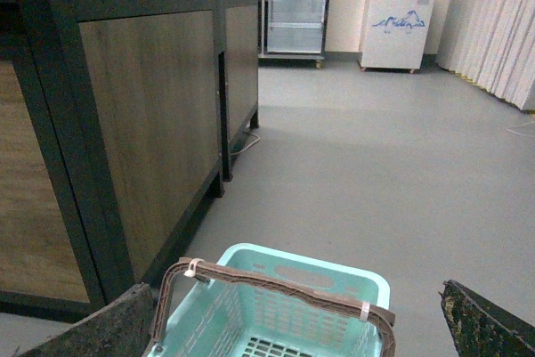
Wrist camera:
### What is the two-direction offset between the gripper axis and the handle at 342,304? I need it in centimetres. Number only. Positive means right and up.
7.9, -19.2

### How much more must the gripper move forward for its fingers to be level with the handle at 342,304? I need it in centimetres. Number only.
19.6

